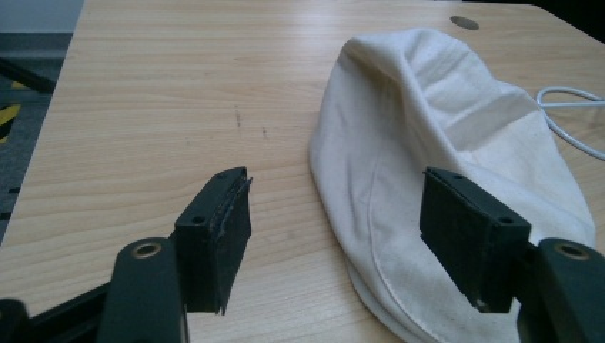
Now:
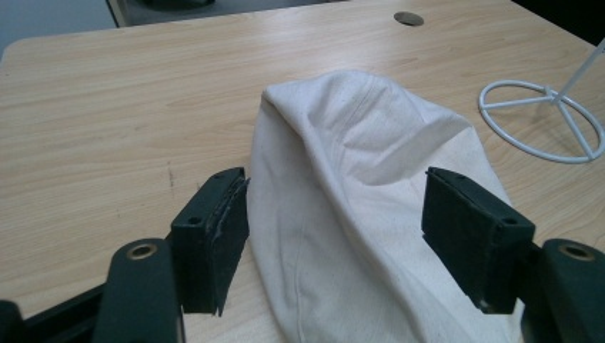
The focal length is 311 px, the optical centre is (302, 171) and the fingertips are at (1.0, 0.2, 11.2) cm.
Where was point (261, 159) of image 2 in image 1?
[335, 107]
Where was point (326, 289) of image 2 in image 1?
[401, 224]
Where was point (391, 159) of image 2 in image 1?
[461, 125]
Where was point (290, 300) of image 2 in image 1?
[361, 233]
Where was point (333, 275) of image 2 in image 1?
[407, 213]
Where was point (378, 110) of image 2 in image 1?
[458, 73]
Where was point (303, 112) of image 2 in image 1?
[400, 51]
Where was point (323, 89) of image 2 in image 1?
[415, 38]
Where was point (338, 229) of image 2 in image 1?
[414, 173]
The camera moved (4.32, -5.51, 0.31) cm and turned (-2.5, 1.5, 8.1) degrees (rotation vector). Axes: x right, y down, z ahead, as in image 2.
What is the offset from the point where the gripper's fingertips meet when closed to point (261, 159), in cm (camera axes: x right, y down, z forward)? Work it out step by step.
In image 1: (335, 107)
Lens distortion: small
Without the rotation = (335, 107) rotated by (2.5, -1.5, -8.1) degrees = (317, 89)
Parallax in y = 89 - 159 = -70 px
Pixels from centre = 89 - 171 = -82 px
Depth = (focal length * move down - pixels from centre * move ahead) / parallax = (311 * (-5.51) - (-82) * 0.31) / (-70) = (-1713.61 - (-25.42)) / (-70) = -1688.19 / (-70) = 24.1 cm
Right of the camera = (x - centre x) * depth / focal length = (261 - 302) * 24.1 / 311 = -3.2 cm
Down from the camera = (y - centre y) * depth / focal length = (159 - 171) * 24.1 / 311 = -0.9 cm
Offset = (right, down, depth) - fingertips = (-3.2, -0.9, 24.1) - (1.0, 0.2, 11.2) = (-4.2, -1.1, 12.9) cm
Is that point where the fingertips would close? no
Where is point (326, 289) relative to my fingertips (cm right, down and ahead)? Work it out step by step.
In image 1: (401, 224)
Lens distortion: small
Without the rotation = (401, 224) rotated by (2.5, -1.5, -8.1) degrees = (397, 196)
Parallax in y = 196 - 289 = -93 px
Pixels from centre = 196 - 171 = 25 px
Depth = (focal length * move down - pixels from centre * move ahead) / parallax = (311 * (-5.51) - 25 * 0.31) / (-93) = (-1713.61 - 7.75) / (-93) = -1721.36 / (-93) = 18.5 cm
Right of the camera = (x - centre x) * depth / focal length = (326 - 302) * 18.5 / 311 = 1.4 cm
Down from the camera = (y - centre y) * depth / focal length = (289 - 171) * 18.5 / 311 = 7.0 cm
Offset = (right, down, depth) - fingertips = (1.4, 7.0, 18.5) - (1.0, 0.2, 11.2) = (0.4, 6.8, 7.3) cm
Is that point where the fingertips would close? no
